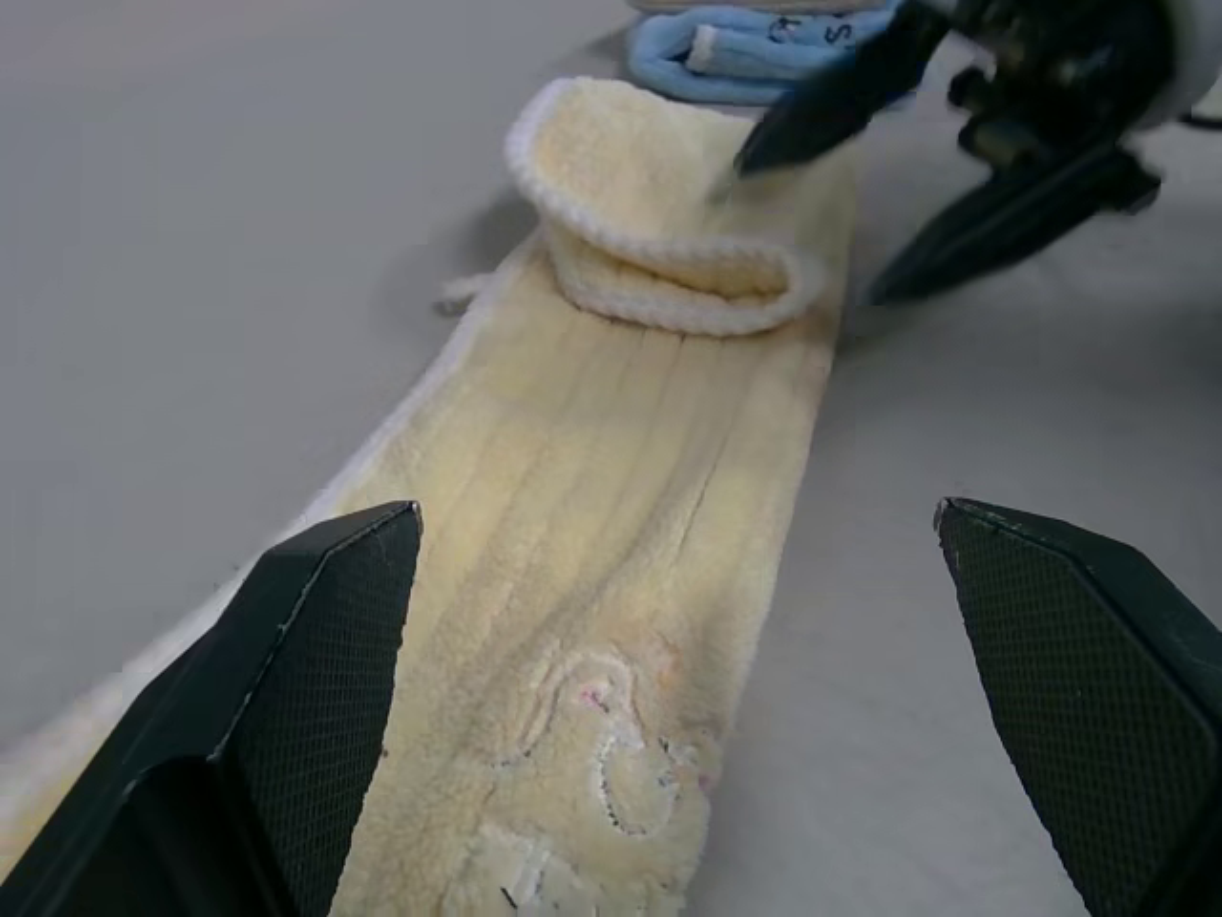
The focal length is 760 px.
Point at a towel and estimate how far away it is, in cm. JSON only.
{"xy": [631, 556], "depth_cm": 17.7}
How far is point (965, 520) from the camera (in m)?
0.094
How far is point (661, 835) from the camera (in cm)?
13.0
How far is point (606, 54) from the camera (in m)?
0.459
